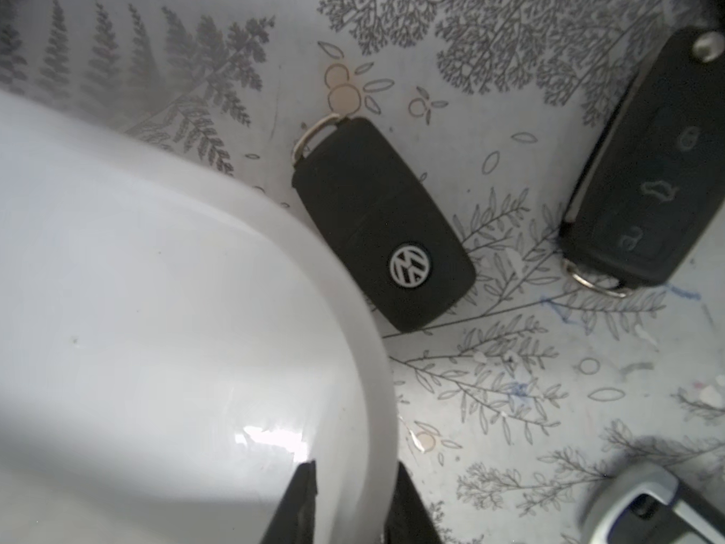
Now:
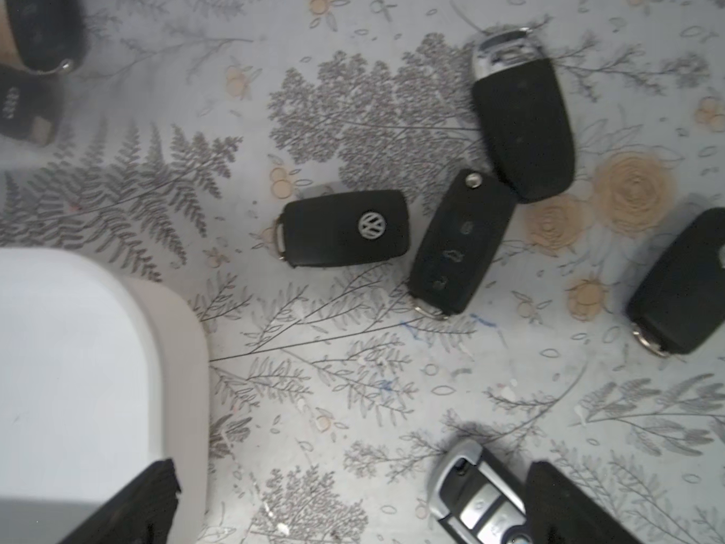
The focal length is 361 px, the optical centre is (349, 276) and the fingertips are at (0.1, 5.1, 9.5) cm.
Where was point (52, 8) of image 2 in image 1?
out of view
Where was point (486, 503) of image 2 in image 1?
out of view
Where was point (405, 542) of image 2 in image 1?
out of view
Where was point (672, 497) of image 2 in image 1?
out of view
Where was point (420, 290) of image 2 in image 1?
[588, 250]
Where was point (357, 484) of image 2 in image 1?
[476, 516]
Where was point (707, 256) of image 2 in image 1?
out of view
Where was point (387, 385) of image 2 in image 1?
[520, 390]
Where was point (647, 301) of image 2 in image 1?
out of view
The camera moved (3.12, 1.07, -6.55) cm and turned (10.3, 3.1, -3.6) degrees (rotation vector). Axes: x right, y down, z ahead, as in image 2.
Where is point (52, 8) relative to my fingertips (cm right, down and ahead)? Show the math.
Match in image 1: out of view, so can't triangulate
Estimated depth ≈ 19.3 cm
Right of the camera ≈ -16.0 cm
Down from the camera ≈ -13.4 cm
Offset = (right, down, depth) − fingertips = (-16.0, -13.4, 19.3) − (0.1, 5.1, 9.5) = (-16.1, -18.5, 9.8) cm
Between the fingers? no
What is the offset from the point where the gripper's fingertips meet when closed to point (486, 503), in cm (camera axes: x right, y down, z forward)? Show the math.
Match in image 1: out of view, so can't triangulate
Estimated depth ≈ 16.7 cm
Right of the camera ≈ 6.3 cm
Down from the camera ≈ 9.8 cm
Offset = (right, down, depth) − fingertips = (6.3, 9.8, 16.7) − (0.1, 5.1, 9.5) = (6.2, 4.7, 7.2) cm
Between the fingers? no
